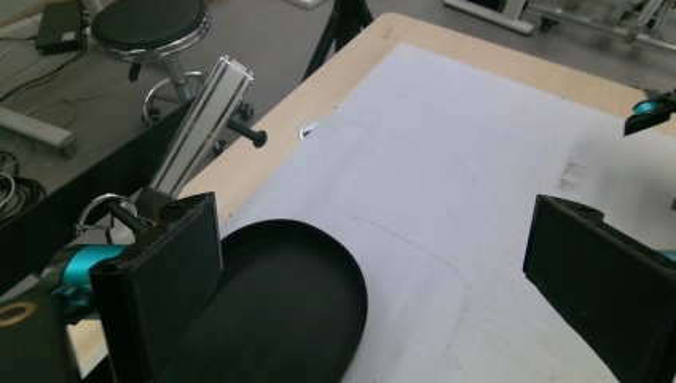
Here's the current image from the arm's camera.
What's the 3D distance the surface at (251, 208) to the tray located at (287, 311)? Estimated: 119 mm.
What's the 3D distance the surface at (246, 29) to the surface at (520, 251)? Estimated: 1827 mm.
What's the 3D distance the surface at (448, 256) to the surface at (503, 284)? Estimated: 54 mm.
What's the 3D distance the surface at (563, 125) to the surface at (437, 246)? Estimated: 267 mm.
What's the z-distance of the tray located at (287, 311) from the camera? Close to 299 mm.
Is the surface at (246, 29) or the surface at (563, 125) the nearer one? The closer one is the surface at (563, 125).
